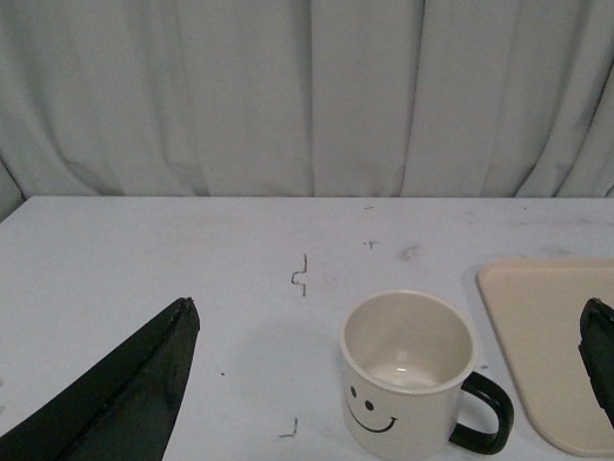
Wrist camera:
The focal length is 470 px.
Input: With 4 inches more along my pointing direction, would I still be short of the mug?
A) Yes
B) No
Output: A
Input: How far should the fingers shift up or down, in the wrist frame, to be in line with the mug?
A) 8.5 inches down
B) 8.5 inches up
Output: A
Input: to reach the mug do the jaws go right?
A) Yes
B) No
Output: A
